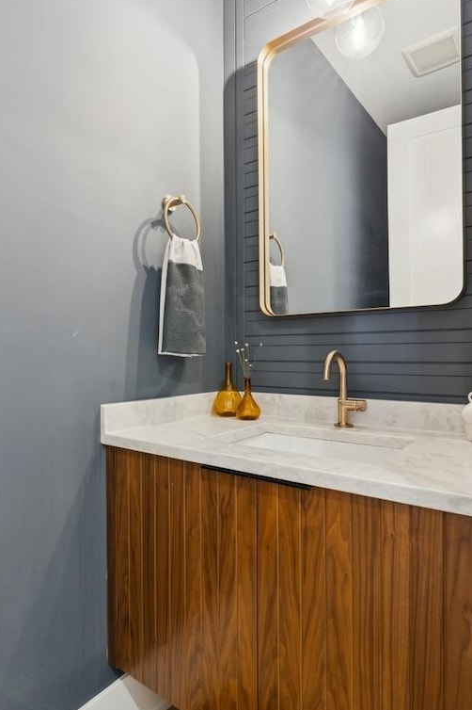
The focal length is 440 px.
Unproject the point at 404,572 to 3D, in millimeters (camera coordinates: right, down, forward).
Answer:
(289, 372, 756)

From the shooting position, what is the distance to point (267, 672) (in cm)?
93

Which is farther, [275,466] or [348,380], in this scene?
[348,380]

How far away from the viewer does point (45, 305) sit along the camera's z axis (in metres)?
1.14

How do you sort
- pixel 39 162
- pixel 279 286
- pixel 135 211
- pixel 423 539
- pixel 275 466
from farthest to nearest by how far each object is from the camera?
pixel 279 286
pixel 135 211
pixel 39 162
pixel 275 466
pixel 423 539

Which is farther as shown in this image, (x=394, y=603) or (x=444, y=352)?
(x=444, y=352)

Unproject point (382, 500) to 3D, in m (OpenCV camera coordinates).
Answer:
(0.26, 0.26, 0.78)

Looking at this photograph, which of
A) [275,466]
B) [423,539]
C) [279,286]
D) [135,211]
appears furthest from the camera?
[279,286]

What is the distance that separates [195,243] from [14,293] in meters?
0.64

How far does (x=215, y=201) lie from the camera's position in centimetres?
177

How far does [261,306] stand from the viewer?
1.67 meters

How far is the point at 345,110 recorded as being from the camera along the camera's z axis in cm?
149

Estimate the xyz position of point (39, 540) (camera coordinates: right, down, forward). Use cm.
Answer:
(-51, 48, 111)

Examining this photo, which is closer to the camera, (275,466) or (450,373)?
(275,466)

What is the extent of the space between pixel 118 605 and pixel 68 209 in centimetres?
114

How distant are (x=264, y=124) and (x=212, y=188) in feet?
1.00

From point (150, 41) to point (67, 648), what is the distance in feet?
6.15

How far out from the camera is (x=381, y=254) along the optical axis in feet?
4.59

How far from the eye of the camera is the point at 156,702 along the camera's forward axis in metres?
1.39

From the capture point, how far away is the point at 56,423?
3.80 feet

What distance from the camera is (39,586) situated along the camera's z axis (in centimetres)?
111

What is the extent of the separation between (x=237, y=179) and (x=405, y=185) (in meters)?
0.69

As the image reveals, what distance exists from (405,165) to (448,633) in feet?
3.95
